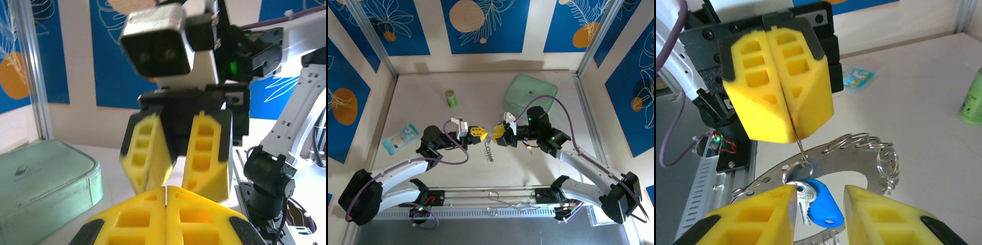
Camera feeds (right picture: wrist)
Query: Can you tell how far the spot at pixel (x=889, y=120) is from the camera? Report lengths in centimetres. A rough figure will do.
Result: approximately 45 centimetres
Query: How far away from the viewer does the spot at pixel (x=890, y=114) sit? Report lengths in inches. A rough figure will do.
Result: approximately 18 inches
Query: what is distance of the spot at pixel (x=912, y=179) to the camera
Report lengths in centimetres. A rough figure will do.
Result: approximately 34 centimetres
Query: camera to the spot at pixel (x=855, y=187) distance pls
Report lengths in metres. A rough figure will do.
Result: approximately 0.09 metres
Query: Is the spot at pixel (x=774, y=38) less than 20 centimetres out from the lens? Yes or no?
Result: yes
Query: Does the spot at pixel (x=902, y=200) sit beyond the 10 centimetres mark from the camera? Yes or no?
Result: yes
